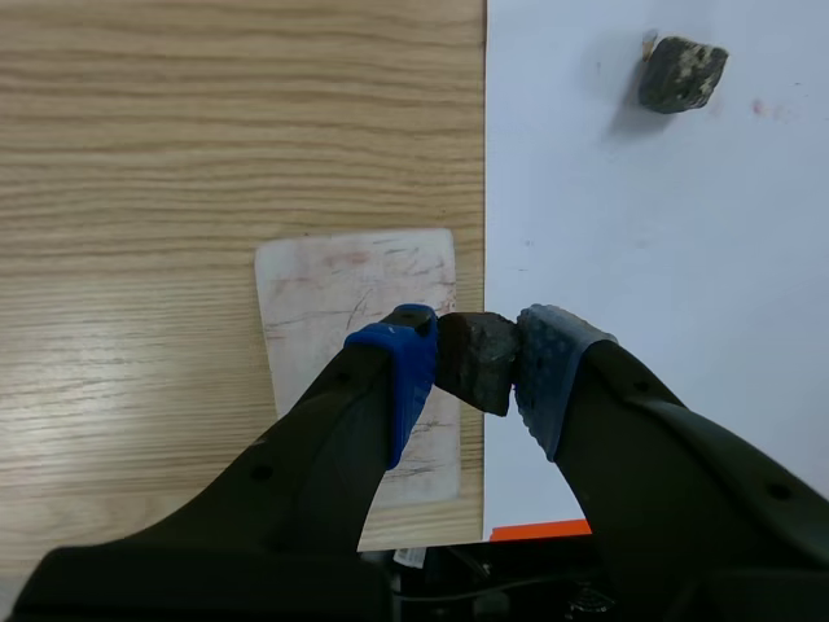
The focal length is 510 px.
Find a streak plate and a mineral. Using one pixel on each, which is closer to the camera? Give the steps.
Streak plate: pixel (350, 303), depth ≈ 16.2 cm
Mineral: pixel (472, 358), depth ≈ 14.1 cm
Comparison: 14.1 < 16.2
Answer: mineral
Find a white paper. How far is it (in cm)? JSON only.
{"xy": [649, 233], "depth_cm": 17.3}
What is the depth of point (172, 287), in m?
0.167
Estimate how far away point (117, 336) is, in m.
0.171
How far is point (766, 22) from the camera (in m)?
0.154
